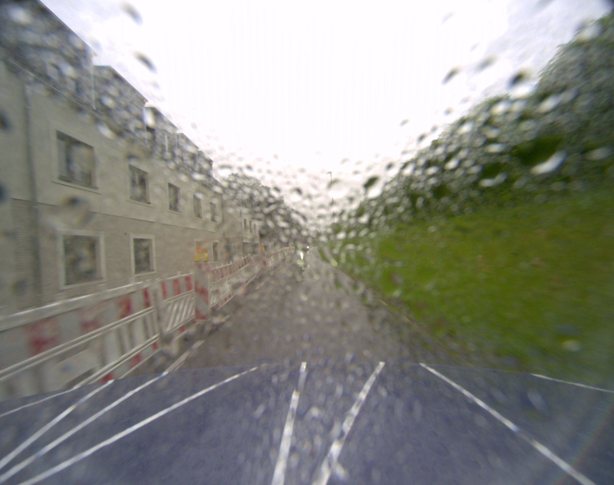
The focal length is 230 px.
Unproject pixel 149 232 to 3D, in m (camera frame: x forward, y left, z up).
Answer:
(9.74, 6.66, 0.43)

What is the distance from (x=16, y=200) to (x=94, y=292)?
3.03 meters

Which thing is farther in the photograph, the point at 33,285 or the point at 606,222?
the point at 33,285

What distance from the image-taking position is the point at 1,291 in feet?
16.7

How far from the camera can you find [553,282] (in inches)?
134

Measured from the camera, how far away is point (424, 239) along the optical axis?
848cm

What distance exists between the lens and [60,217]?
620cm

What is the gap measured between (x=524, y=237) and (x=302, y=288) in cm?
617

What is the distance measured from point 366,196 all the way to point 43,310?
21.1 m

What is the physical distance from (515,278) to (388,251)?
6341 millimetres

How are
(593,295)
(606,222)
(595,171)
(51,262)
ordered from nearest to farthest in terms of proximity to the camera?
1. (593,295)
2. (606,222)
3. (595,171)
4. (51,262)

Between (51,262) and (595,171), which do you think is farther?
(51,262)

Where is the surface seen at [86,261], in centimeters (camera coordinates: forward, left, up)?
(720, 694, -61)

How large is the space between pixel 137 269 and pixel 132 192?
10.0ft

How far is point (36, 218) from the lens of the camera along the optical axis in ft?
18.6

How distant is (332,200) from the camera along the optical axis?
22412 mm

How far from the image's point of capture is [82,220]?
6.83 m

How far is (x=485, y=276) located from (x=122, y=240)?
10796 mm

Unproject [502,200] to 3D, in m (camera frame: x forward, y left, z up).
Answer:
(7.48, -6.26, 1.35)

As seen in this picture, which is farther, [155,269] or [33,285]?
[155,269]

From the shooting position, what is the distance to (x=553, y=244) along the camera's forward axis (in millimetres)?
3955

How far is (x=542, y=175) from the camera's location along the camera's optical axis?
19.9ft

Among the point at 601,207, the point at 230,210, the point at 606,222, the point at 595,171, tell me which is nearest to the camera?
the point at 606,222
